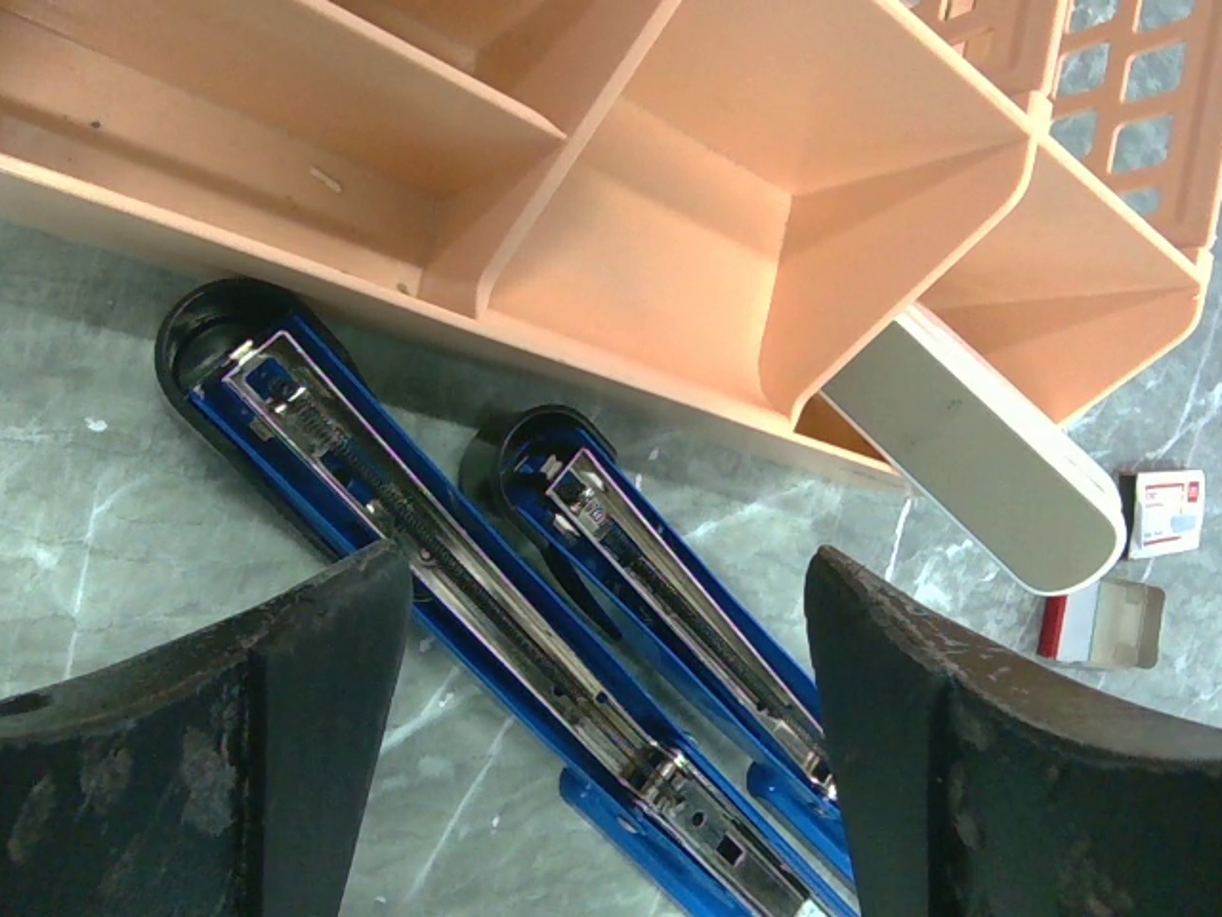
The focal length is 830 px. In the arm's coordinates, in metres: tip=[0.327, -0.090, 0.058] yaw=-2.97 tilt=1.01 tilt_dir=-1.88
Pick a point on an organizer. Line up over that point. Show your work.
Organizer: at (636, 195)
Spot straight below the gripper: (512, 539)
Error right in the image ~ 0.022 m
Error up in the image ~ 0.074 m
Image right, in the arm's axes = (cos(yaw), sin(yaw)) = (cos(-2.97), sin(-2.97)) = (-0.985, -0.171)
Image up, in the arm's axes = (-sin(yaw), cos(yaw)) = (0.171, -0.985)
Move = error right * image right + error up * image up = 0.022 * (-0.985, -0.171) + 0.074 * (0.171, -0.985) = (-0.009, -0.077) m
Goal = tip + move = (0.327, -0.090) + (-0.009, -0.077) = (0.318, -0.167) m
Distance to move = sqrt((-0.009)**2 + (-0.077)**2) = 0.078 m
Already lined up (within 0.02 m)? 0.078 >= 0.02, so no
